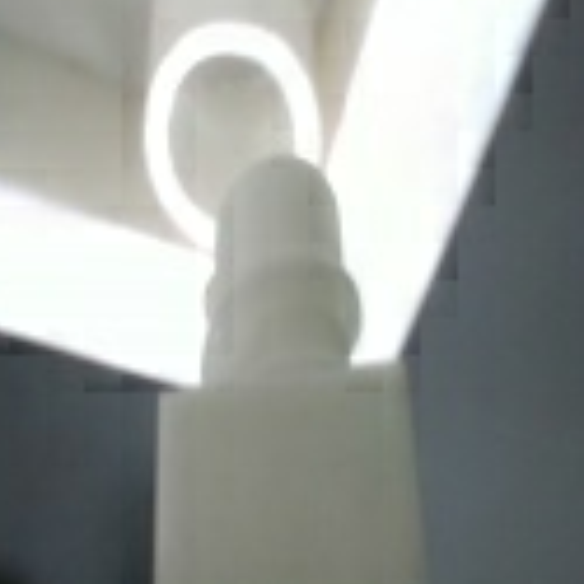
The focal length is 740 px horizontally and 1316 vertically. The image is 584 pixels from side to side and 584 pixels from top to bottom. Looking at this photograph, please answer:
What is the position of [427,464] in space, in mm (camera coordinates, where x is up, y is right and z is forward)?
(-31, 44, 240)

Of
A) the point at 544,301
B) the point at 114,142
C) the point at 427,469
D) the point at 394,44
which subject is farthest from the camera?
the point at 427,469

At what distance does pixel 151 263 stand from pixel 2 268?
0.031m

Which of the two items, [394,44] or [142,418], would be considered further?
[142,418]

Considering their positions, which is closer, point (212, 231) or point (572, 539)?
point (212, 231)

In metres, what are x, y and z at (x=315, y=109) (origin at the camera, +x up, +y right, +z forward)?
(0.019, 0.004, 0.138)

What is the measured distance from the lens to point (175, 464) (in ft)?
0.262

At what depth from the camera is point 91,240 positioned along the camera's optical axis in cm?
14.9

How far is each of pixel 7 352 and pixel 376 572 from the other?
0.161 meters

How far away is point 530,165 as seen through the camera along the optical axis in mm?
187

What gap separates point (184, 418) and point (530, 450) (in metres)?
0.181

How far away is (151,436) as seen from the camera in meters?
0.228

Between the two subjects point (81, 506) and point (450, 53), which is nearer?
point (450, 53)

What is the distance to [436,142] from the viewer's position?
0.142 m

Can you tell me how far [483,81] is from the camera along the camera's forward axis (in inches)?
5.37

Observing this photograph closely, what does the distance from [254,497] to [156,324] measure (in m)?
0.087

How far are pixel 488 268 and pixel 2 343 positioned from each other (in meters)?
0.136

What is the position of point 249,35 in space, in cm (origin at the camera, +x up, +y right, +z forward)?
(2.5, -0.7, 12.8)

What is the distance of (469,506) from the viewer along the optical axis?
251 millimetres

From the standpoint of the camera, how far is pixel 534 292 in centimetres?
20.7

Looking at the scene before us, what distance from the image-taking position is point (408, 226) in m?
0.151

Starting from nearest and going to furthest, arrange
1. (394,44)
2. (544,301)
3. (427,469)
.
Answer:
1. (394,44)
2. (544,301)
3. (427,469)

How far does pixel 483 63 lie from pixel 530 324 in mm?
89
